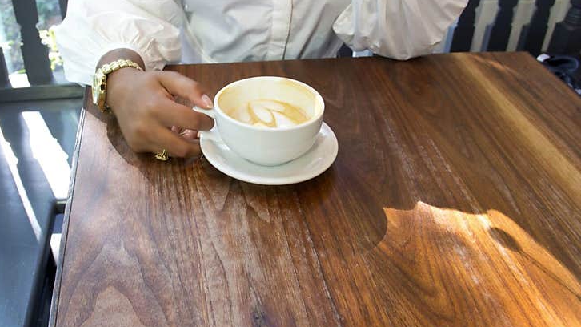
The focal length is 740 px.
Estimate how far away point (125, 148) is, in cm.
85.9
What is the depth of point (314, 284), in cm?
67.8
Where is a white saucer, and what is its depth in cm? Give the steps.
Position in the image: (277, 172)
Opposite edges: (210, 163), (336, 156)
Apparent span = sqrt((336 - 210)^2 + (163 - 156)^2) = 126 px
Real span: about 13.7 cm
Distance = focal length * real span / apparent span = 740 * 13.7 / 126 = 80.5 cm
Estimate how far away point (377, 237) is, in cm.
72.7
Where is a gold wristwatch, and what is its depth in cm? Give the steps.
Position in the image: (103, 80)
Opposite edges: (93, 102), (123, 58)
Apparent span = sqrt((123 - 93)^2 + (102 - 58)^2) = 53 px
Real span: about 6.6 cm
Distance = focal length * real span / apparent span = 740 * 6.6 / 53 = 92.2 cm
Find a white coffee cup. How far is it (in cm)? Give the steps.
Position in the image: (266, 136)
Opposite edges: (197, 111), (322, 119)
Apparent span = sqrt((322 - 197)^2 + (119 - 111)^2) = 125 px
Real span: about 13.2 cm
Distance = focal length * real span / apparent span = 740 * 13.2 / 125 = 78.1 cm
